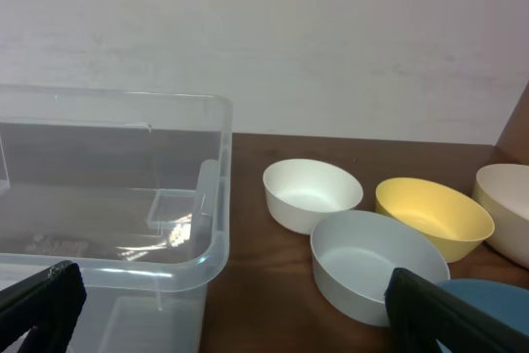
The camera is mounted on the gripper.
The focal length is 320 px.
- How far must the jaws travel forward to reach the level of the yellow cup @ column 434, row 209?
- approx. 26.7 cm
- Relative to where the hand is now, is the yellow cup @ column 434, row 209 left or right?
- right
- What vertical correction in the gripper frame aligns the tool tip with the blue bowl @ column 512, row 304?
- 10.7 cm down
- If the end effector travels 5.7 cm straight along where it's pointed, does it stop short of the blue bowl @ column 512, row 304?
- yep
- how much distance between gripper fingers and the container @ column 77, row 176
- approx. 36.5 cm
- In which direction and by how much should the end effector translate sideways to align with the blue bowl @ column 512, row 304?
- 20.2 cm to the right
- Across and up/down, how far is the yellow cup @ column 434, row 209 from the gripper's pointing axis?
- 25.0 cm to the right, then 12.9 cm down
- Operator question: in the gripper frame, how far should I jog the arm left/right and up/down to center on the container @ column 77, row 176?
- 19.6 cm to the left, then 9.7 cm down
